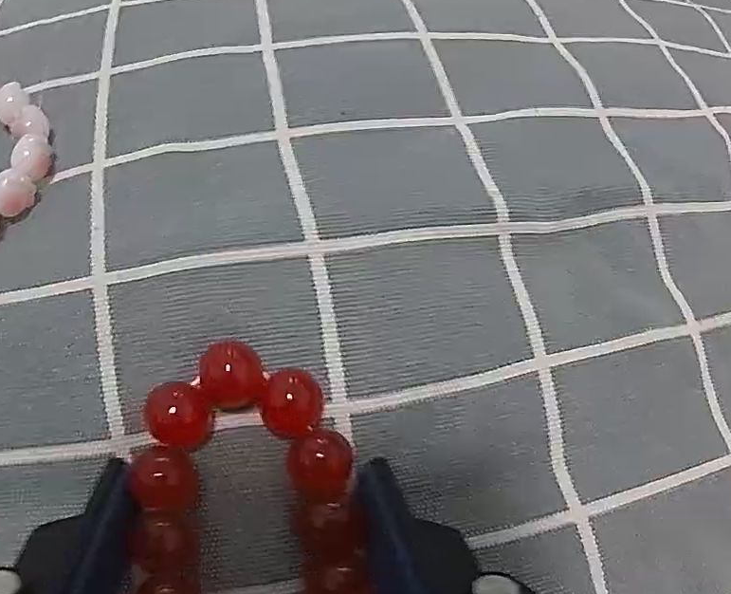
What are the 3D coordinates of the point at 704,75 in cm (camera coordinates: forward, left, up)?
(19.1, -13.8, 8.7)

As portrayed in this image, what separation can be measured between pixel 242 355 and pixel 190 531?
3.7cm

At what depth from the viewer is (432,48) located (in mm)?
173

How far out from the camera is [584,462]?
4.77 inches

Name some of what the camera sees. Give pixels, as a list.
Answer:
- red bead bracelet (253, 569)

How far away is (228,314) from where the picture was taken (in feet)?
0.403

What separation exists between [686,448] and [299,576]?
97mm

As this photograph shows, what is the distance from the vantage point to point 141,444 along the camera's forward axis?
10.8cm

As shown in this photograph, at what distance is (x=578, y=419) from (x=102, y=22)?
0.602 ft

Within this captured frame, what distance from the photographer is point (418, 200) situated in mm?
144

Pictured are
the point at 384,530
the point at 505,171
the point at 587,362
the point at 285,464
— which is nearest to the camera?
the point at 384,530

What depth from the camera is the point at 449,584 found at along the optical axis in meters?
0.078

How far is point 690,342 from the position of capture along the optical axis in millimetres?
139

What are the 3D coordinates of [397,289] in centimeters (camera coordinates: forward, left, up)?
(13.2, -0.7, 0.2)

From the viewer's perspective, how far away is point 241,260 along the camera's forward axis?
0.129 meters

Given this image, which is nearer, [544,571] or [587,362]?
[544,571]

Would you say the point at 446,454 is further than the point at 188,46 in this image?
No

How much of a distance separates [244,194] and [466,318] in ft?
0.198
